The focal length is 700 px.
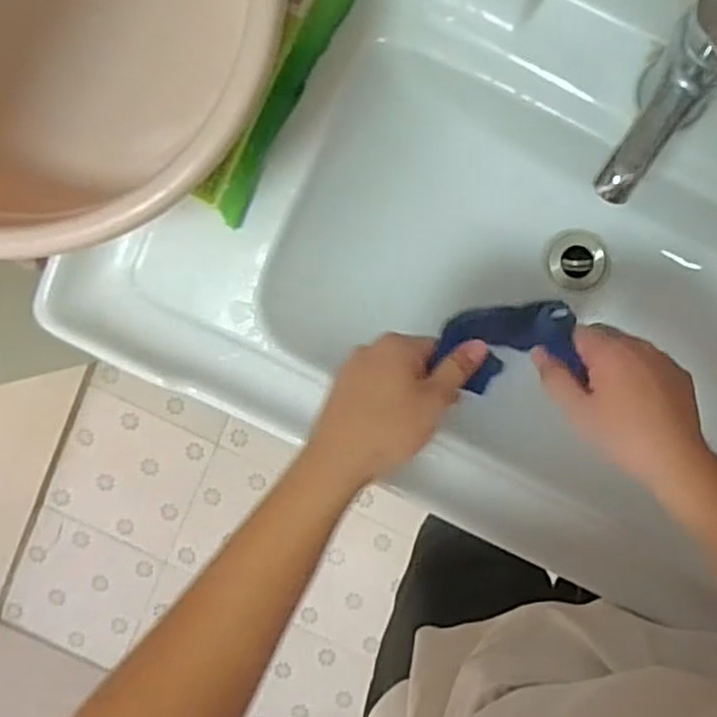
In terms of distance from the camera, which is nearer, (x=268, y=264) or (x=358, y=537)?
(x=268, y=264)

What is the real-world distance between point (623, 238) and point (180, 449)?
1.14 metres

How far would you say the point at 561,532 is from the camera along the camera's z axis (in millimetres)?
598

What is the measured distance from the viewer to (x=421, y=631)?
611 mm

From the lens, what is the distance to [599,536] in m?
0.58

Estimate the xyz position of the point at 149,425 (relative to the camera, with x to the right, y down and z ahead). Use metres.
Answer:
(-0.410, 0.139, 1.587)

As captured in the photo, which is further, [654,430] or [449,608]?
[449,608]

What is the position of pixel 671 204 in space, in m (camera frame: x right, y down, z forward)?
(0.306, -0.151, 0.633)

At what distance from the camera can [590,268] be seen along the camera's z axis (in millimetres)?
702

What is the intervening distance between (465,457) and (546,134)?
33.0 cm

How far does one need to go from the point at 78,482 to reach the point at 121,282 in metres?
1.08

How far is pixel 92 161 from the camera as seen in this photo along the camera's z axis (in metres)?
0.62

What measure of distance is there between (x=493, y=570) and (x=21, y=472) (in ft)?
4.95

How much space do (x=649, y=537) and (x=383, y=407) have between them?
0.937ft

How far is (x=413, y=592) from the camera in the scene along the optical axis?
0.85 m

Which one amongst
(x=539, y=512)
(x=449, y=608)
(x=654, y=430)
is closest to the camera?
(x=654, y=430)

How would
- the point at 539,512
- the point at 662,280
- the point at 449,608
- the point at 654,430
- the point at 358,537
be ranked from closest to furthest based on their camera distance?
the point at 654,430, the point at 539,512, the point at 662,280, the point at 449,608, the point at 358,537

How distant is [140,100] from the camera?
0.63m

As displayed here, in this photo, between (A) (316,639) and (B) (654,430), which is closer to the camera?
(B) (654,430)

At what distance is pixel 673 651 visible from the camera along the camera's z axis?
0.51 metres

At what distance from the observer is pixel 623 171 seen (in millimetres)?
442

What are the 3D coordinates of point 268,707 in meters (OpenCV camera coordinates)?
(-0.175, 0.759, 1.601)

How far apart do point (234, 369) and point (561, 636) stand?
36.8 centimetres
